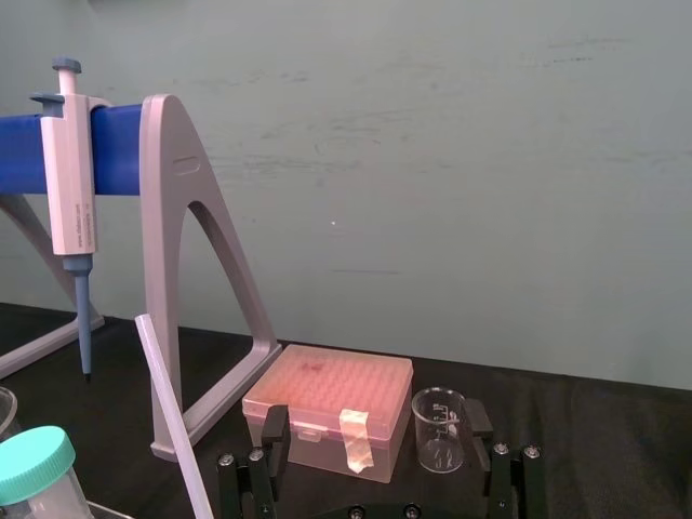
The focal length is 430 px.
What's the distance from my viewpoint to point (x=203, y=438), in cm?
35.8
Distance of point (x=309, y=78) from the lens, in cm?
65.4
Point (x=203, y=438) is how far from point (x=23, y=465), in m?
0.188
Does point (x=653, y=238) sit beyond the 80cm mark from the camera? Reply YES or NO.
NO
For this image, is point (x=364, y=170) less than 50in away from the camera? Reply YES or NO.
YES
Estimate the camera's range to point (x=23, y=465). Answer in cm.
18.1
